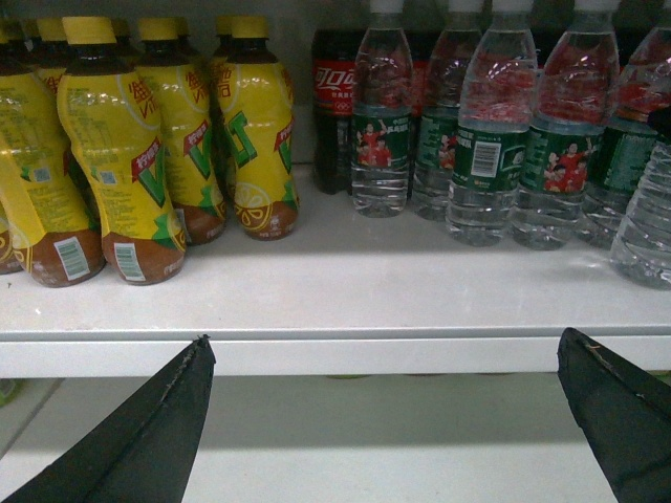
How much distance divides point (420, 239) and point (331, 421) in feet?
0.901

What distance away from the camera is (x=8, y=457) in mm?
514

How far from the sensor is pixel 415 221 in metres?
0.483

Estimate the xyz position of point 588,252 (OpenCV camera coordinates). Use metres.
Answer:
(0.245, -0.011, 0.421)

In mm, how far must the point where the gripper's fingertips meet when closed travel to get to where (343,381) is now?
534

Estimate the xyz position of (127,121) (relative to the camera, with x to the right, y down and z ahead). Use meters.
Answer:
(-0.157, -0.103, 0.302)

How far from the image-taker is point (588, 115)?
35.4cm

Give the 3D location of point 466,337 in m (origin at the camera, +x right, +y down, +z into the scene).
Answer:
(0.094, 0.059, 0.329)

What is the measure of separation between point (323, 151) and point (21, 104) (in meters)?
0.306

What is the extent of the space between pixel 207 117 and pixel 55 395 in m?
0.468

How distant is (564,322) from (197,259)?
1.086ft

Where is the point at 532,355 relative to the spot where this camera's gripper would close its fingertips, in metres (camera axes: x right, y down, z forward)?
(0.138, 0.050, 0.228)

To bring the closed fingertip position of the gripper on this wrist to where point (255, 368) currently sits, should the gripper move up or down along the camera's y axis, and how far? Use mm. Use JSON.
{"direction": "down", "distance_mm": 59}

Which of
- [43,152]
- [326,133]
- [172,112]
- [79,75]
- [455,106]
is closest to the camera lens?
[79,75]

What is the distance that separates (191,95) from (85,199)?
129 mm

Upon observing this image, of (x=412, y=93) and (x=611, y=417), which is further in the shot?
(x=412, y=93)

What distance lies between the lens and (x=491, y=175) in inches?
15.32

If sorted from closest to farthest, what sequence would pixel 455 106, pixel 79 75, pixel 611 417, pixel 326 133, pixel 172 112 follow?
pixel 611 417
pixel 79 75
pixel 172 112
pixel 455 106
pixel 326 133

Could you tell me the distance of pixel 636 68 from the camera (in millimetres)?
353

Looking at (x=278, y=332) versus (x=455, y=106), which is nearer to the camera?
(x=278, y=332)

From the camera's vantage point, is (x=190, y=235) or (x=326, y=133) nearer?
(x=190, y=235)

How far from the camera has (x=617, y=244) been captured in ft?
1.240

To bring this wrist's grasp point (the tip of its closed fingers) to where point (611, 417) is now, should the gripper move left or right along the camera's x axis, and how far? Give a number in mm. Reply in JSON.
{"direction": "right", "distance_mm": 45}

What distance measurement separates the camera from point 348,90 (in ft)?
1.550

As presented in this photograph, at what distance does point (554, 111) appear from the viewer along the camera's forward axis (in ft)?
1.187

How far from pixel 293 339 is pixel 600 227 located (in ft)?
1.058

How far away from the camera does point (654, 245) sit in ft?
1.126
